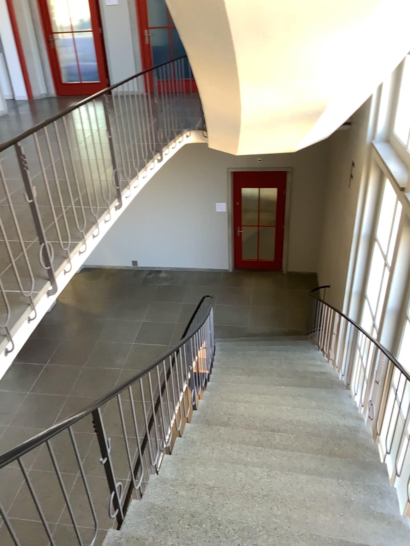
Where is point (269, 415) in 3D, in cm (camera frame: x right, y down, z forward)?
(61, 139, 424)

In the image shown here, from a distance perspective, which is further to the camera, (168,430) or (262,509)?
(168,430)

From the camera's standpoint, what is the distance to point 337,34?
104 inches

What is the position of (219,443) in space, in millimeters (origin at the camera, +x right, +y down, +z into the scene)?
(126, 1406, 3611)

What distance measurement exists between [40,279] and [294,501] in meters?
2.10

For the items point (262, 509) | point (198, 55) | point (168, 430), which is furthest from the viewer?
point (168, 430)

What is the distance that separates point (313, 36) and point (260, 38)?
0.31 m

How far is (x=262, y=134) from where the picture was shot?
4871 mm

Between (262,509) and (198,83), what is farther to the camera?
(198,83)

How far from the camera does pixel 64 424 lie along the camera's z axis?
185cm

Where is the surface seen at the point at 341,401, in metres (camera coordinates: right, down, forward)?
(1.46, 1.42, 4.81)

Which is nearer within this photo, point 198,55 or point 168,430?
point 198,55

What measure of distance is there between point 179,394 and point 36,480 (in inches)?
84.0

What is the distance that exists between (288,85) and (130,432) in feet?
8.76

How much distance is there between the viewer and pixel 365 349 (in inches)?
171

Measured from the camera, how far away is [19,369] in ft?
8.60

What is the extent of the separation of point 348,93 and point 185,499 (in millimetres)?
3242

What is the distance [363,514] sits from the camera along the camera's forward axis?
9.04 ft

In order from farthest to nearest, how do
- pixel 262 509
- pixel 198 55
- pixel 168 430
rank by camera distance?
1. pixel 168 430
2. pixel 198 55
3. pixel 262 509

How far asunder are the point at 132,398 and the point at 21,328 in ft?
2.51

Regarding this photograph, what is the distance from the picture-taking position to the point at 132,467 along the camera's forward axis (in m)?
2.68

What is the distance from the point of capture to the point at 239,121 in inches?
174

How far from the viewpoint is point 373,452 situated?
361cm
